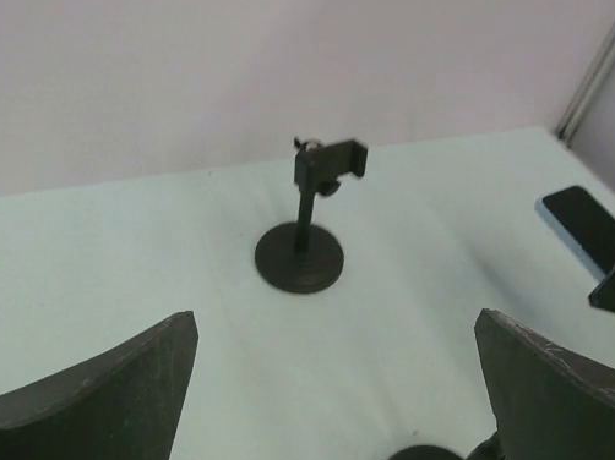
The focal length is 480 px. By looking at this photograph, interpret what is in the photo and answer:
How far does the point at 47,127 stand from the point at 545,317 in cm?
66.0

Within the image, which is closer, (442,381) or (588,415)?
(588,415)

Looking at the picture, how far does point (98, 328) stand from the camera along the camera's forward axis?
1.710ft

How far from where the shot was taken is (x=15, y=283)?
0.552 meters

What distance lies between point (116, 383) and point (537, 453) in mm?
90

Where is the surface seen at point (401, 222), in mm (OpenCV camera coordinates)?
(135, -11, 682)

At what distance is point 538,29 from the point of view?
735mm

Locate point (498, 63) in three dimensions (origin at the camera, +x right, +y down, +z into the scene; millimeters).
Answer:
(305, -268, 756)

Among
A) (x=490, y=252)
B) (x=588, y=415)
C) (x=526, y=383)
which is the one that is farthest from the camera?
(x=490, y=252)

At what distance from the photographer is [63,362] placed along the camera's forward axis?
491 millimetres

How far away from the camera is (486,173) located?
78.4 centimetres

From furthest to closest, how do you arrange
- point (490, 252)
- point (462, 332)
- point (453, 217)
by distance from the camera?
1. point (453, 217)
2. point (490, 252)
3. point (462, 332)

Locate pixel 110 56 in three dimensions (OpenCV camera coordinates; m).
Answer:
(-0.222, -0.196, 0.568)

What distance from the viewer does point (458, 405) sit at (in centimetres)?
49.3

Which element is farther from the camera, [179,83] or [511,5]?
[511,5]

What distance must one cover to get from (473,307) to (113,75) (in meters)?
0.517

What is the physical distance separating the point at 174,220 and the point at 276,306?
7.43 inches

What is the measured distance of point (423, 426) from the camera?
1.557ft

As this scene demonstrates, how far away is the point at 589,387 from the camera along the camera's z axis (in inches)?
3.14

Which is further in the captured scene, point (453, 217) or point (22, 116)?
point (453, 217)

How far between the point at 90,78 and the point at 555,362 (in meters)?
0.605

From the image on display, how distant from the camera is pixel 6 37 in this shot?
52.2 cm

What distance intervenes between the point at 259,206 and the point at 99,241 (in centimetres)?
20.7
